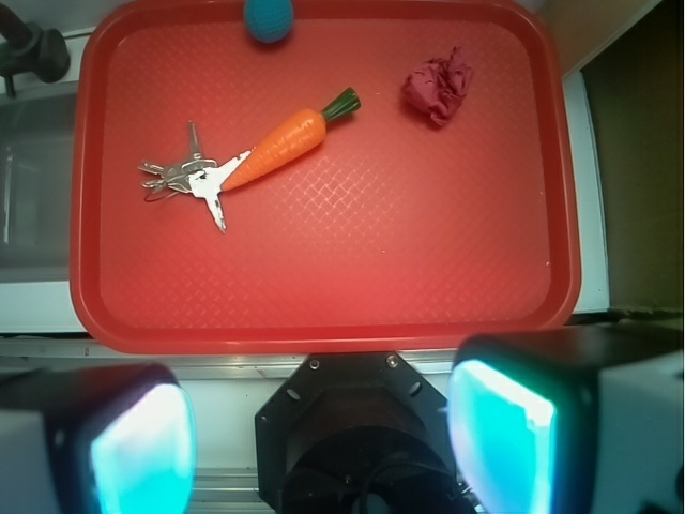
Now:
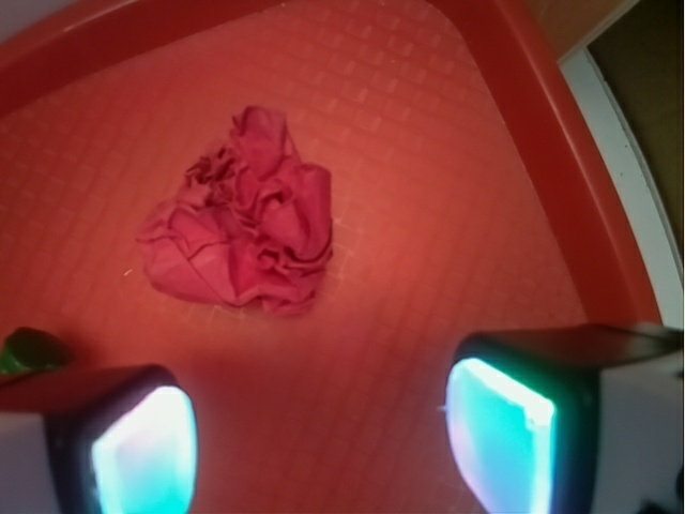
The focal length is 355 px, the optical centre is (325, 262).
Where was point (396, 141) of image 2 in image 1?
[489, 87]
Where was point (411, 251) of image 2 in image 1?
[481, 127]
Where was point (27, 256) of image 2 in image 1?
[338, 75]
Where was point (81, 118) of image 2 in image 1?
[374, 34]
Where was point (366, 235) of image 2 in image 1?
[466, 115]
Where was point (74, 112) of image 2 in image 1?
[372, 31]
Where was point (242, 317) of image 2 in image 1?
[411, 126]
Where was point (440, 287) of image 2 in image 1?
[487, 145]
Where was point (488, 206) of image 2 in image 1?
[516, 123]
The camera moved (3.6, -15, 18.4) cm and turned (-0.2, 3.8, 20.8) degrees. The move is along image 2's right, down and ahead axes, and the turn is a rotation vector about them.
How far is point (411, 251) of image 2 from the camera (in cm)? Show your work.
Same point in image 1: (481, 127)
Lens distortion: small
With the camera's turn undone = (481, 127) rotated by (0.2, -3.8, -20.8) degrees = (398, 87)
Parallax in y = 87 - 251 = -164 px
Pixels from centre = 87 - 262 = -175 px
Depth = (focal length * move down - pixels from centre * move ahead) / parallax = (355 * (-15) - (-175) * 18.4) / (-164) = (-5325 - (-3220)) / (-164) = -2105 / (-164) = 12.8 cm
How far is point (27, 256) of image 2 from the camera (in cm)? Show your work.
Same point in image 1: (338, 75)
Lens distortion: too large to triangulate
Depth ≈ 11.3 cm
